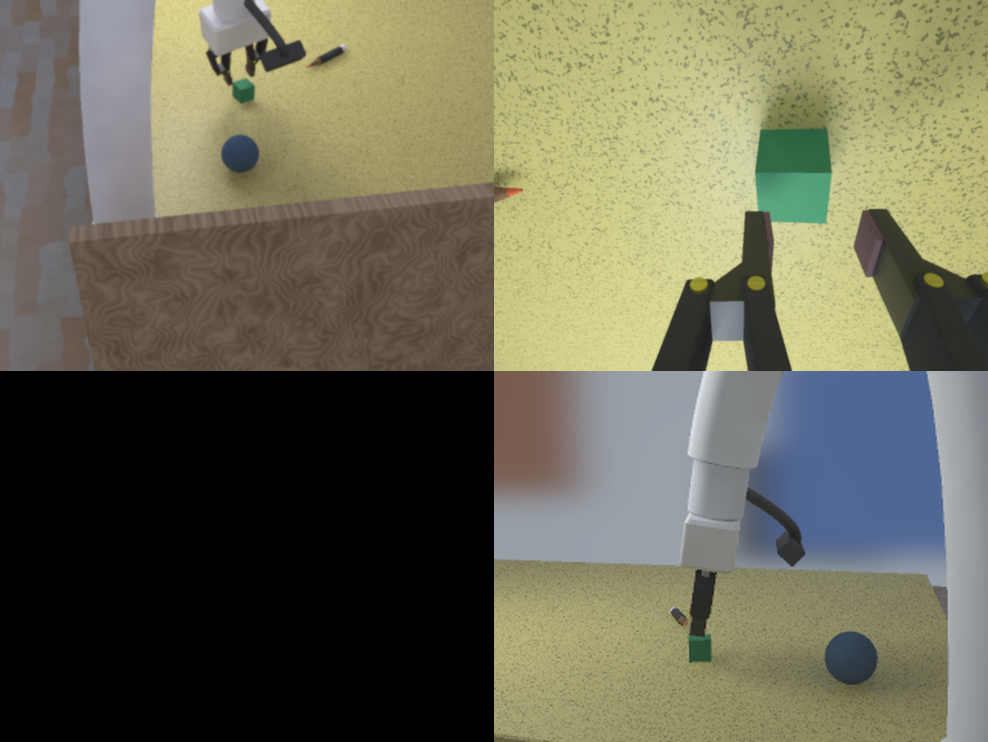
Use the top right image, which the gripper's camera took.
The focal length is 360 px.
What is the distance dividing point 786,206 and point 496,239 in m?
0.207

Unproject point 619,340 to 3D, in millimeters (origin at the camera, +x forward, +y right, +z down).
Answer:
(331, -113, 144)

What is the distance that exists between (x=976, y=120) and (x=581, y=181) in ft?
0.589

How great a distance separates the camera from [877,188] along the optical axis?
0.546 ft

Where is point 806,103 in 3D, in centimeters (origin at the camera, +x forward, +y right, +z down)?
(14.1, 2.5, -3.2)

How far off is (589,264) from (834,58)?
0.204 metres

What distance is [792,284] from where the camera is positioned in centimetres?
23.0

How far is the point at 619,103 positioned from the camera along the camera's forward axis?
0.492 feet

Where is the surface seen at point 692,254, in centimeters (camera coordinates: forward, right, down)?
(22.0, -3.0, 4.2)

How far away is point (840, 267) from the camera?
212mm

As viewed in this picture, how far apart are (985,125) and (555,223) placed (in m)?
0.222

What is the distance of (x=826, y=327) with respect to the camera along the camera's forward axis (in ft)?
0.865

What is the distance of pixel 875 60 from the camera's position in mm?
126

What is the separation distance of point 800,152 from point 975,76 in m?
0.064

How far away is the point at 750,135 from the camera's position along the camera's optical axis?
15.4cm

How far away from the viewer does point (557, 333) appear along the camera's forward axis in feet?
1.107

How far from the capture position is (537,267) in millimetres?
255
